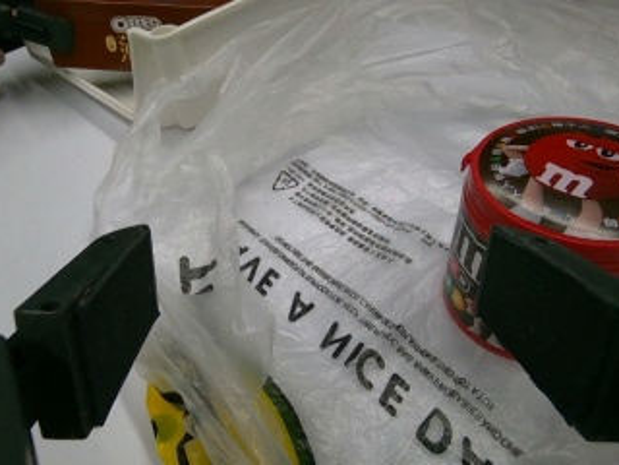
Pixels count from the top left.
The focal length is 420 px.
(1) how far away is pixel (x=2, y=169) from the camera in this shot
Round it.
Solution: around 31 centimetres
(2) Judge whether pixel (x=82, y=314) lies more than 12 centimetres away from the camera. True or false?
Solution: false
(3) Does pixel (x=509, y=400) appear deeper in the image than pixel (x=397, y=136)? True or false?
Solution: false
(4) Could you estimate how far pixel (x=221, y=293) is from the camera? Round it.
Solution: around 19 centimetres
